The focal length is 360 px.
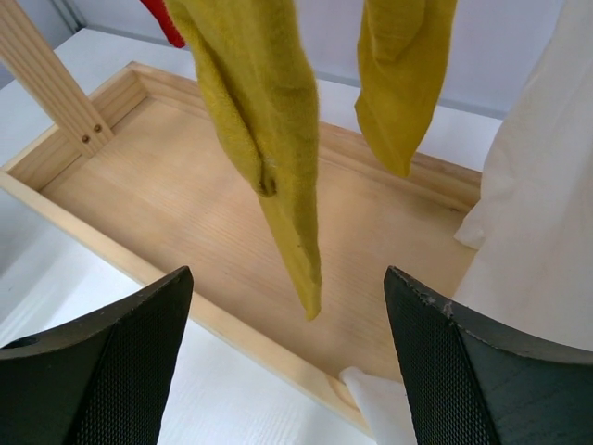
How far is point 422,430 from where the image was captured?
0.360 ft

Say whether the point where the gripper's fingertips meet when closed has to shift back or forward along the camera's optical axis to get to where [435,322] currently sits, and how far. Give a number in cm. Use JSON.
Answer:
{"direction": "back", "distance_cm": 4.9}

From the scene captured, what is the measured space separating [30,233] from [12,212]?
52 millimetres

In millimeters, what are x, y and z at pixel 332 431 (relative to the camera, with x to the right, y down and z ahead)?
(27, 158, 276)

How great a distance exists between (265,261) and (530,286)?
0.744 feet

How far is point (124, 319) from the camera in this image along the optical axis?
0.298ft

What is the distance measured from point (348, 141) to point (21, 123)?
1.677ft

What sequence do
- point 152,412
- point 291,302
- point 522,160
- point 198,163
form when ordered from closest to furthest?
point 152,412 < point 522,160 < point 291,302 < point 198,163

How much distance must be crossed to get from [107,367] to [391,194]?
33.8 centimetres

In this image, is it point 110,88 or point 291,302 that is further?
point 110,88

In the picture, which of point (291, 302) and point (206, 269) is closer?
point (291, 302)

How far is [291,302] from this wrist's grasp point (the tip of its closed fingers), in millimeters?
190

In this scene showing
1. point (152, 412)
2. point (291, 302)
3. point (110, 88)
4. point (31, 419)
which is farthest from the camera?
point (110, 88)

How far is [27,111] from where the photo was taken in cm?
56.5

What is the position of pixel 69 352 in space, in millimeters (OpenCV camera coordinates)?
(-43, 24, 68)

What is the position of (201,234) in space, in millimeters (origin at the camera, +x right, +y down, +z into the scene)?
(-101, 9, 388)

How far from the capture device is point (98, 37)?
66.5 centimetres

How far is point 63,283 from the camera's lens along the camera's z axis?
15.04 inches

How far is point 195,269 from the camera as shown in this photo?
0.366m

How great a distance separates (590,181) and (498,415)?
138mm

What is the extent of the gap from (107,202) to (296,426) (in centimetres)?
32.8

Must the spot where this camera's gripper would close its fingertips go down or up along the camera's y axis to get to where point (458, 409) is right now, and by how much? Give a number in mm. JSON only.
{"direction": "down", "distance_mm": 24}

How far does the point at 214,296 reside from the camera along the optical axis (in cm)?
34.7

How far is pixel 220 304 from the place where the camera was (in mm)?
341

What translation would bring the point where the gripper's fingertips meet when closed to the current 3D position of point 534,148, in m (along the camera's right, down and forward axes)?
(0.137, -0.063, 0.053)

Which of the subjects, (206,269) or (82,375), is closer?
(82,375)

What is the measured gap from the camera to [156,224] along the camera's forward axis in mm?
403
